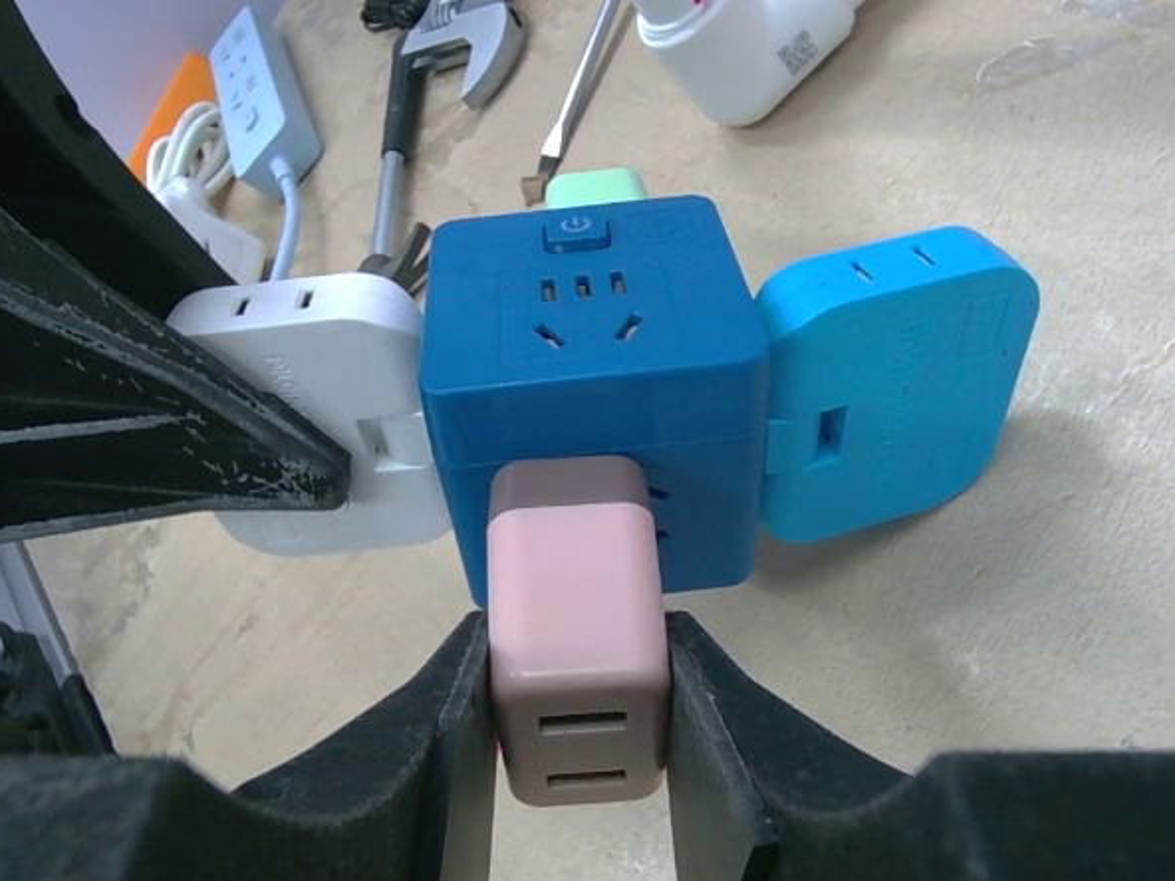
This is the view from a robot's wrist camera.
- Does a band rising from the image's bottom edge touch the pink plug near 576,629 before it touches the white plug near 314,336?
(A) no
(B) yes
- B
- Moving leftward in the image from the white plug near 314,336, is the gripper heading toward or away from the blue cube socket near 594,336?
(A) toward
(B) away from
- B
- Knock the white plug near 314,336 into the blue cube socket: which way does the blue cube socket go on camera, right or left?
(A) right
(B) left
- A
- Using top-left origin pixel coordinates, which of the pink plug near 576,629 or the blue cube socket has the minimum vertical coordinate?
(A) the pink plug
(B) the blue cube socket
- B
